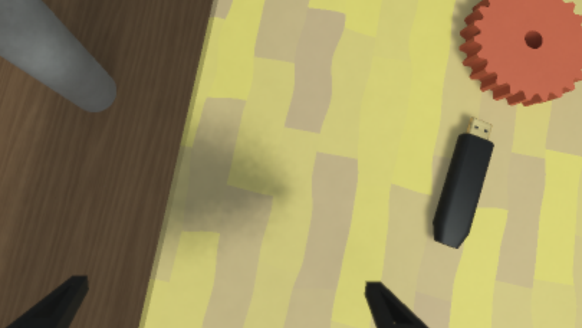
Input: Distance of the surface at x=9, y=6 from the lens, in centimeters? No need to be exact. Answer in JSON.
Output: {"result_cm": 43}
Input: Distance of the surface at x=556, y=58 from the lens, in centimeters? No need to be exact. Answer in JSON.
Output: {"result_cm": 16}
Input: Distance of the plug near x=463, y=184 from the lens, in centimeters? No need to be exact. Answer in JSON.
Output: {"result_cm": 16}
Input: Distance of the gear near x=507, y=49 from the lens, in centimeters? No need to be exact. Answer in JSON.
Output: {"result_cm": 16}
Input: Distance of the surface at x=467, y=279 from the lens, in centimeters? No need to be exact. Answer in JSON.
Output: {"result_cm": 16}
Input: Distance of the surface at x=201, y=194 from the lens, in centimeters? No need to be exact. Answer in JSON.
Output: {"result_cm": 15}
